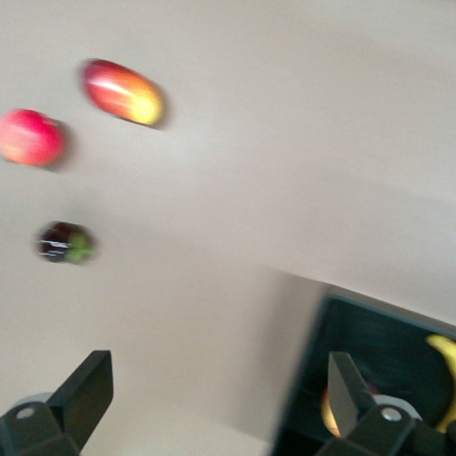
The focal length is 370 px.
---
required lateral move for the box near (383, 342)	right
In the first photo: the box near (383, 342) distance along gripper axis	33 cm
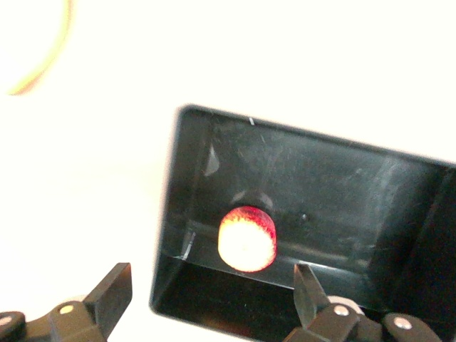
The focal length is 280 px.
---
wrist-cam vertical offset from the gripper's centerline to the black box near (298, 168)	5 cm up
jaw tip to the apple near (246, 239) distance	15 cm
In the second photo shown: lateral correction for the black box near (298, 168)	10 cm to the right
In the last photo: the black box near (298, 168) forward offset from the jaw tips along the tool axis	19 cm
